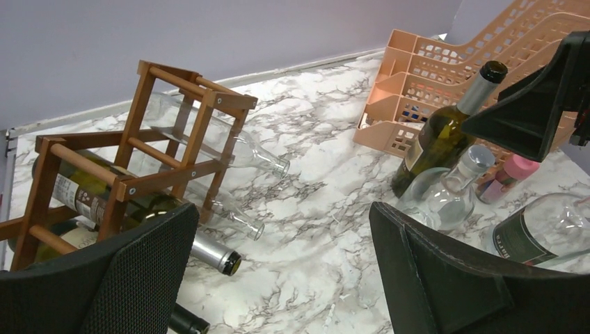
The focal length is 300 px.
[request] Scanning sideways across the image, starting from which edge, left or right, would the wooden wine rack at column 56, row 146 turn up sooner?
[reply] left
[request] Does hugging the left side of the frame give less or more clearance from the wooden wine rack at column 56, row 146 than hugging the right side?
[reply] less
